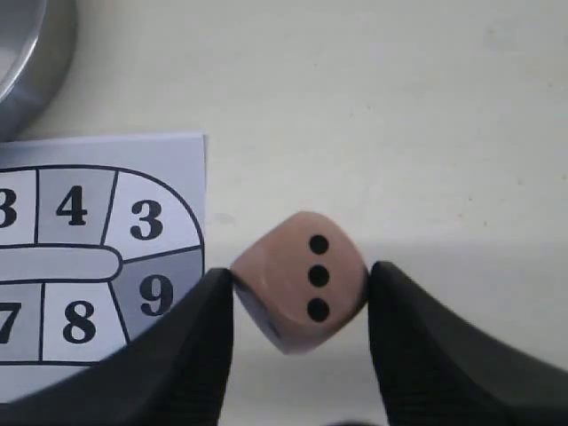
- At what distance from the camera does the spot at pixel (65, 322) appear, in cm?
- About 24.9 cm
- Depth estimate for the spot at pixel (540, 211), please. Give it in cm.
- About 22.3 cm
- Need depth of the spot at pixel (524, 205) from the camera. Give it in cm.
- About 22.5 cm
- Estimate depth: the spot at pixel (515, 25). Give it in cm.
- About 23.5 cm
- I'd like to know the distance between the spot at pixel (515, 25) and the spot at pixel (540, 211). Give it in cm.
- About 10.0 cm
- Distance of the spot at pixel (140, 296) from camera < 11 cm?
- Nope
